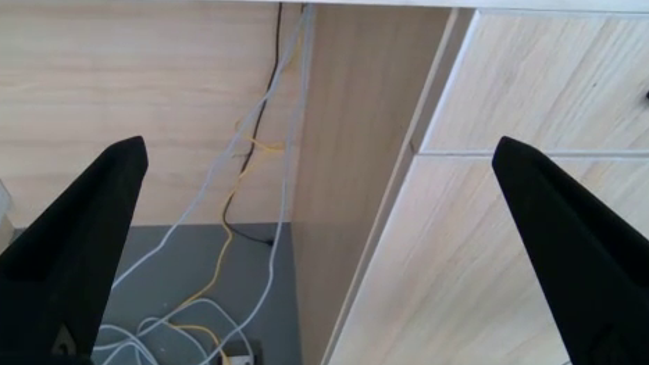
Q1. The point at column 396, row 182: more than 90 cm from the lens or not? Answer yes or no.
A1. No

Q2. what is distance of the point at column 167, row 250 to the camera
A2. 112.3 cm

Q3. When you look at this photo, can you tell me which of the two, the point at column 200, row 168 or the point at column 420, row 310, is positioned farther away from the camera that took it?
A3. The point at column 200, row 168

